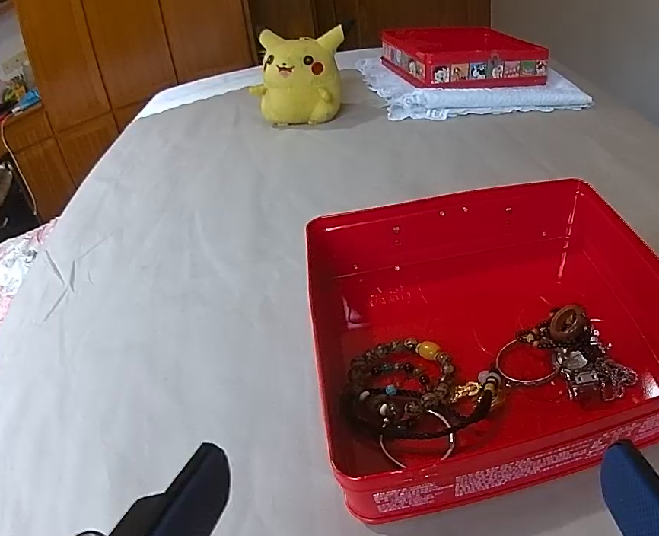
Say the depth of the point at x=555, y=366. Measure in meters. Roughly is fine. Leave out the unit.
0.29
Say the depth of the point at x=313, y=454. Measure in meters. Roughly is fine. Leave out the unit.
0.29
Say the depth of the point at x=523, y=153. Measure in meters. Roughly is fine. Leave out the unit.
0.56
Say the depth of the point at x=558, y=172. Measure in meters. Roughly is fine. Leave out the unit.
0.51
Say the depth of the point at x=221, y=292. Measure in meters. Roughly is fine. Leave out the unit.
0.43
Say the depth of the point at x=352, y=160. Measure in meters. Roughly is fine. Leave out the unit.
0.59
